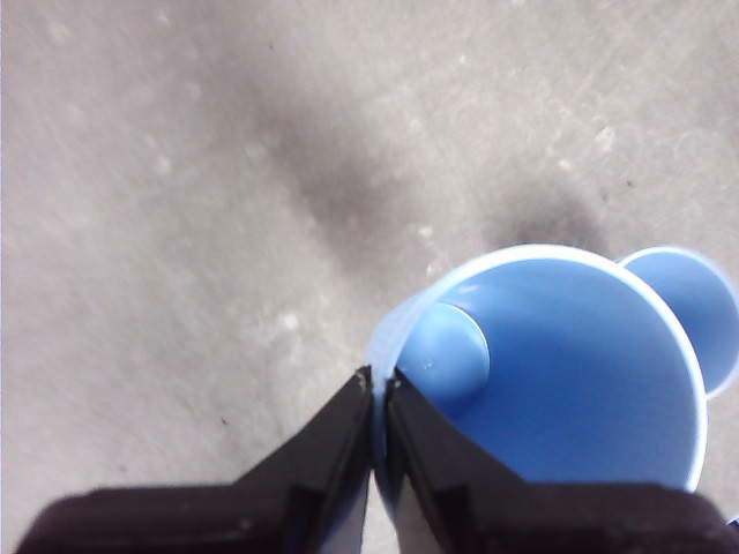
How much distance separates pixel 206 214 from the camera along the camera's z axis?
0.399 meters

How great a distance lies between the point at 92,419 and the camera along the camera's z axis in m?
0.370

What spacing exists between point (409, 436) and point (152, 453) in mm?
334

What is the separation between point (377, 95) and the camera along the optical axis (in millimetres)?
425

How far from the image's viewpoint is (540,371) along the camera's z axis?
0.185 m

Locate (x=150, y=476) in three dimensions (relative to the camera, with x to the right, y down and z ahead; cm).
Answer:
(-15.8, 13.8, 36.7)

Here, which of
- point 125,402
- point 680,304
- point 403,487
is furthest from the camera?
point 125,402

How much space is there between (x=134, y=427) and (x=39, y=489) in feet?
0.243

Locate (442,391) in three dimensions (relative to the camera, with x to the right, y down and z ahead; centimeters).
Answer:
(2.7, 4.7, 21.7)

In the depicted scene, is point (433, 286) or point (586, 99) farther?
point (586, 99)

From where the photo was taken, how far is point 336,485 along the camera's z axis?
8.2 centimetres

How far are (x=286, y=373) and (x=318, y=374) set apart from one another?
0.023m

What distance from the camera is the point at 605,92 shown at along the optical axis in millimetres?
439

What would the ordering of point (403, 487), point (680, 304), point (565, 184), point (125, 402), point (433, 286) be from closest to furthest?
point (403, 487) < point (433, 286) < point (680, 304) < point (125, 402) < point (565, 184)

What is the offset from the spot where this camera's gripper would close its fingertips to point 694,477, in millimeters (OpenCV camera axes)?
(76, 19, 6)

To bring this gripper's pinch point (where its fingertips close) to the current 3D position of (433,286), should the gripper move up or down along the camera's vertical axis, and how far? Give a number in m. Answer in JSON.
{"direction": "up", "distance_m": 0.028}

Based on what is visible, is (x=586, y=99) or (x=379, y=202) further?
(x=586, y=99)

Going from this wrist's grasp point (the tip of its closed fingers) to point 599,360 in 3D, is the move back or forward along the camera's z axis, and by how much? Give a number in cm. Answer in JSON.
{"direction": "forward", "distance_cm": 3.6}

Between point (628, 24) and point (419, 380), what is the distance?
40.2cm

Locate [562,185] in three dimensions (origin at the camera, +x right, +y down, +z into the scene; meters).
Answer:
(0.148, -0.075, 0.423)

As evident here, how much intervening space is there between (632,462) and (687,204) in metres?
0.353

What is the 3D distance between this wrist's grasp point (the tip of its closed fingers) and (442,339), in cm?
10.0

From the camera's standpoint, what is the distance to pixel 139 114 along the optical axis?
40.8 centimetres

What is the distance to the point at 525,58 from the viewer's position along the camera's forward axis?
0.440 meters

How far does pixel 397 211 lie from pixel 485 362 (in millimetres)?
213

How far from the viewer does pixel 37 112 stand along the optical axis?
1.322 feet
